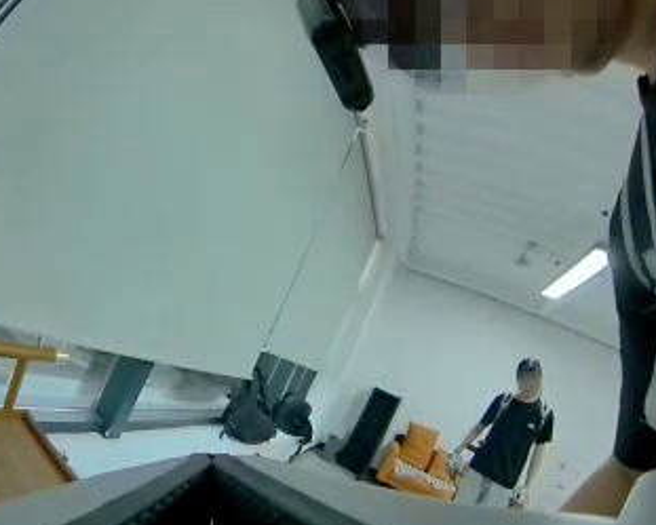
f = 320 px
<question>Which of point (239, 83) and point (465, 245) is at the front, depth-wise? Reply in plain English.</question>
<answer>Of point (239, 83) and point (465, 245), nearest the camera position is point (239, 83).</answer>
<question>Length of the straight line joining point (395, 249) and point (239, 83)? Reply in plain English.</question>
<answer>Point (239, 83) lies at a distance from point (395, 249) of about 3.40m.</answer>
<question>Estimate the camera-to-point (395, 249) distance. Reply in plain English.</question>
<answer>Point (395, 249) has a depth from the camera of 4.21m.</answer>
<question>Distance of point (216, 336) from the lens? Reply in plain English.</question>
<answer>Measured from the camera, point (216, 336) is 1.28m away.</answer>
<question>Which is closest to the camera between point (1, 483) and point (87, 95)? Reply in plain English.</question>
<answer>Point (1, 483) and point (87, 95) differ in depth, and the closer of them is point (1, 483).</answer>
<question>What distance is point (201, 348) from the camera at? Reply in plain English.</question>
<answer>From the lens, point (201, 348) is about 1.20m away.</answer>
